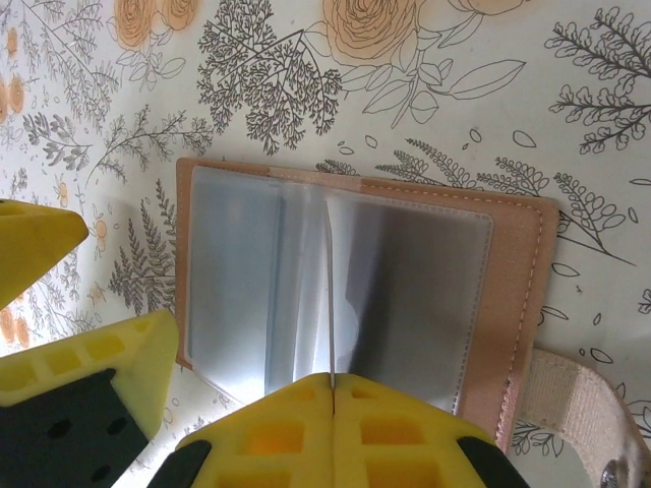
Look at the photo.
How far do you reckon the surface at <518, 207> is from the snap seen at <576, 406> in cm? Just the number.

5.5

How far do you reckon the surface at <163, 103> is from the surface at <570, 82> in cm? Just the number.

18.0

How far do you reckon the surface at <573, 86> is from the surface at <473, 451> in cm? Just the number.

9.2

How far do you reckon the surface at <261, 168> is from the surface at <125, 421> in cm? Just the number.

10.3

